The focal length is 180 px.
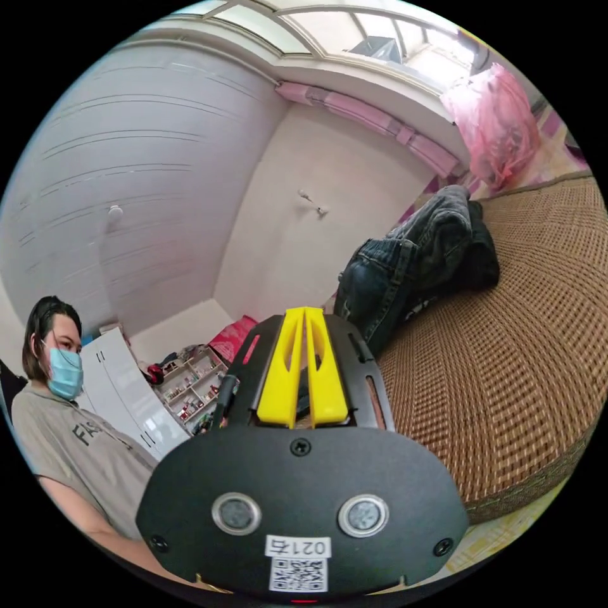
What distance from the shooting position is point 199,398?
2923mm

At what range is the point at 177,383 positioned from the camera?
286.8 cm

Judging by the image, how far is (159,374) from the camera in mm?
2533
